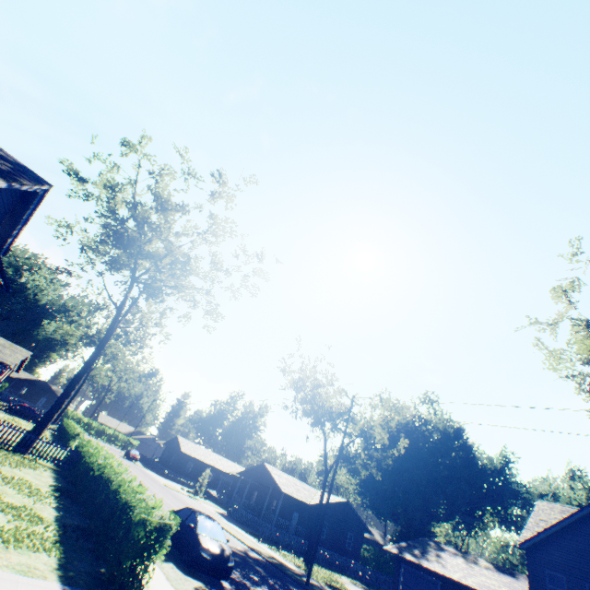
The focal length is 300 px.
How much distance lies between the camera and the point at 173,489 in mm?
36656

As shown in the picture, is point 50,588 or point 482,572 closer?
point 50,588

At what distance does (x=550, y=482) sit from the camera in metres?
69.9

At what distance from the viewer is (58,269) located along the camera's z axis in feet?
84.3

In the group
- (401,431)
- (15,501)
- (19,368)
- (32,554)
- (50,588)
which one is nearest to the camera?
(50,588)

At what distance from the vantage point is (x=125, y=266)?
95.6 feet

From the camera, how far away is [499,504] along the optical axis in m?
48.1

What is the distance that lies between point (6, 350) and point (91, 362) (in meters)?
18.6

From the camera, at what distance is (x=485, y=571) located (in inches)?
934

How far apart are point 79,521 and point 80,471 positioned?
7.19 m

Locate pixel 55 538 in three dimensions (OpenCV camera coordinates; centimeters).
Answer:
(-730, 744, 900)

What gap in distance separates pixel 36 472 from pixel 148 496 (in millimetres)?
10651

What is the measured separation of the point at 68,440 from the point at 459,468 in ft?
182

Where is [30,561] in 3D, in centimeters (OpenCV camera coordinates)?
(-651, 658, 727)

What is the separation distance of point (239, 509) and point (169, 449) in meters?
29.4

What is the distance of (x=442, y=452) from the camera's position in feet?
167

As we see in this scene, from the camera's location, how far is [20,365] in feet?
121

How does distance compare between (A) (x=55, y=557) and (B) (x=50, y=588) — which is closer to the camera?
(B) (x=50, y=588)

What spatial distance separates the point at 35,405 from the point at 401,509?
279ft

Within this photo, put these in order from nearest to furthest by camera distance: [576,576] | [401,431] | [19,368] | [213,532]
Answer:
[213,532], [576,576], [19,368], [401,431]

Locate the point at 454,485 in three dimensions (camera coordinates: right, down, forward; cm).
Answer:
(2798, 3350, 5191)

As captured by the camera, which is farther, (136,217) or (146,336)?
(146,336)

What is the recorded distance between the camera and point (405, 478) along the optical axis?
48.9 meters
